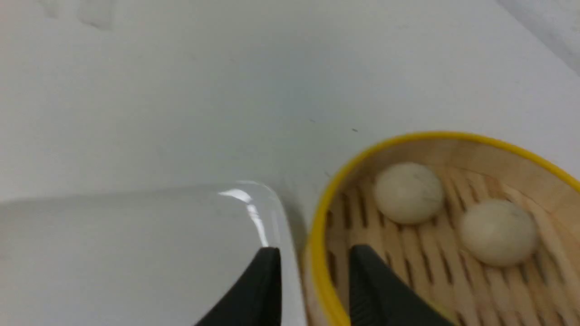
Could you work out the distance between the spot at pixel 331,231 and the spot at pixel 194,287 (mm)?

They're about 110 mm apart.

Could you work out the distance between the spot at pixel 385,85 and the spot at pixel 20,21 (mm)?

They're about 512 mm apart.

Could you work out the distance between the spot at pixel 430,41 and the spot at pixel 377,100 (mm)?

They're about 171 mm apart.

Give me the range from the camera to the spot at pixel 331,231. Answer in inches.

It's about 12.2 in away.

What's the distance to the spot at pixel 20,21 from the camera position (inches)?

Close to 22.6 in.

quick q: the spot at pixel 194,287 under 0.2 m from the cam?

No

